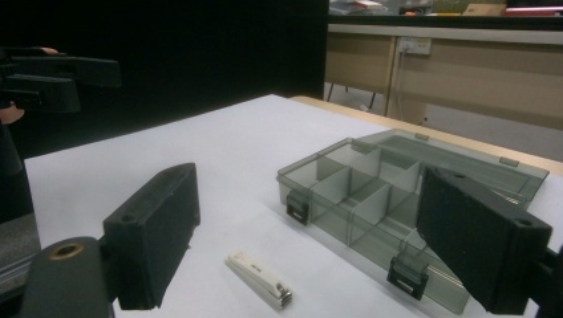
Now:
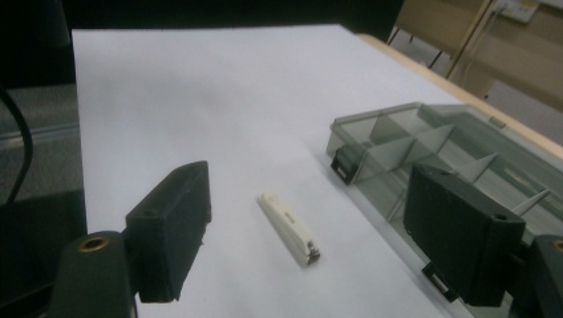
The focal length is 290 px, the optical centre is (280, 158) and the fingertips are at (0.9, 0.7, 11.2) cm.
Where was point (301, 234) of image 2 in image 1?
[269, 279]
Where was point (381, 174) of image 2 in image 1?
[332, 207]
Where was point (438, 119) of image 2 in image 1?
[369, 147]
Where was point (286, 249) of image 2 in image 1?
[259, 298]
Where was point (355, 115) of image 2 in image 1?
[295, 163]
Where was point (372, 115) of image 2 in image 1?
[311, 159]
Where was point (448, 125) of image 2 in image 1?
[376, 149]
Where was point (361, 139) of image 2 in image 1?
[309, 182]
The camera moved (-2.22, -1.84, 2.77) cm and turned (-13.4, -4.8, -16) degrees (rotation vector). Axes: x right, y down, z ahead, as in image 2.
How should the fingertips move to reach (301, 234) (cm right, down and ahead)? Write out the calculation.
Match in image 1: (269, 279)
Lens distortion: small
Without the rotation = (269, 279) rotated by (13.4, 4.8, 16) degrees = (271, 202)
Parallax in y = 202 − 234 = -32 px
Pixels from centre = 202 − 158 = 44 px
Depth = (focal length × move down − pixels from centre × move ahead) ÷ parallax = (290 × (-1.84) − 44 × 2.77) ÷ (-32) = (-533.6 − 121.88) ÷ (-32) = -655.48 ÷ (-32) = 20.5 cm
Right of the camera = (x − centre x) × depth ÷ focal length = (301 − 280) × 20.5 ÷ 290 = 1.5 cm
Down from the camera = (y − centre y) × depth ÷ focal length = (234 − 158) × 20.5 ÷ 290 = 5.4 cm
Offset = (right, down, depth) − fingertips = (1.5, 5.4, 20.5) − (0.9, 0.7, 11.2) = (0.6, 4.7, 9.3) cm
Between the fingers? no
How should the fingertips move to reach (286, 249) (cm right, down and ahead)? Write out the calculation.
Match in image 1: (259, 298)
Lens distortion: small
Without the rotation = (259, 298) rotated by (13.4, 4.8, 16) degrees = (258, 215)
Parallax in y = 215 − 249 = -34 px
Pixels from centre = 215 − 158 = 57 px
Depth = (focal length × move down − pixels from centre × move ahead) ÷ parallax = (290 × (-1.84) − 57 × 2.77) ÷ (-34) = (-533.6 − 157.89) ÷ (-34) = -691.49 ÷ (-34) = 20.3 cm
Right of the camera = (x − centre x) × depth ÷ focal length = (286 − 280) × 20.3 ÷ 290 = 0.4 cm
Down from the camera = (y − centre y) × depth ÷ focal length = (249 − 158) × 20.3 ÷ 290 = 6.4 cm
Offset = (right, down, depth) − fingertips = (0.4, 6.4, 20.3) − (0.9, 0.7, 11.2) = (-0.5, 5.7, 9.1) cm
Between the fingers? no
